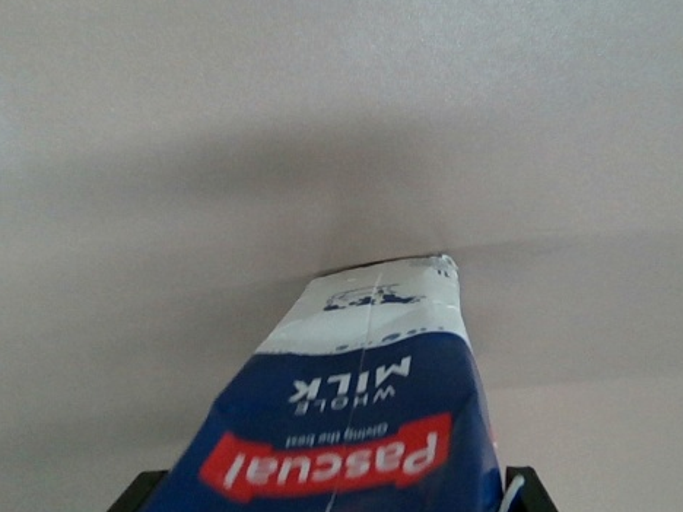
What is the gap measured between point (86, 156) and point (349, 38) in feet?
0.445

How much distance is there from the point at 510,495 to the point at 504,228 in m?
0.161

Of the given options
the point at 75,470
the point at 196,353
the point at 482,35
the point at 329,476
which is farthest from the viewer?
the point at 75,470

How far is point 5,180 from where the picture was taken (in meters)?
0.282

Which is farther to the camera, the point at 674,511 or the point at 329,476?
the point at 674,511

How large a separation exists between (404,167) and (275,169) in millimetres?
61

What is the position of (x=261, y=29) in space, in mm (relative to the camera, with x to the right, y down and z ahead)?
(-35, -99, 252)

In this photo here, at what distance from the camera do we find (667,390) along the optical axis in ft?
0.928

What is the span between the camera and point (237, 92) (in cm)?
26.1

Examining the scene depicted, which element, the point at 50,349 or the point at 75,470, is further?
the point at 75,470

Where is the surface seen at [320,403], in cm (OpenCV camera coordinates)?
(-0.5, 3.9, 14.9)

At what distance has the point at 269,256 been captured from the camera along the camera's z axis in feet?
0.922

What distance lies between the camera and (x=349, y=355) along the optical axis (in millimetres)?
177

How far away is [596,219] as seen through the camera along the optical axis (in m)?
0.262

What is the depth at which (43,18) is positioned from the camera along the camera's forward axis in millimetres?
260

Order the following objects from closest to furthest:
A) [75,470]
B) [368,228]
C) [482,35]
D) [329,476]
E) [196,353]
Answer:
[329,476]
[482,35]
[368,228]
[196,353]
[75,470]

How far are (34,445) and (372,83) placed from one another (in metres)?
0.272

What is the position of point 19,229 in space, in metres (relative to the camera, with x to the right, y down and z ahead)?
(-0.159, -0.013, 0.288)

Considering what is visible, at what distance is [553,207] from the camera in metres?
0.262

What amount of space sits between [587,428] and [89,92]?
30.0 centimetres

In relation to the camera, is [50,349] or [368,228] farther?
[50,349]

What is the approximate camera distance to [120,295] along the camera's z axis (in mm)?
294

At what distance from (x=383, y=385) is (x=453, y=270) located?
0.430ft
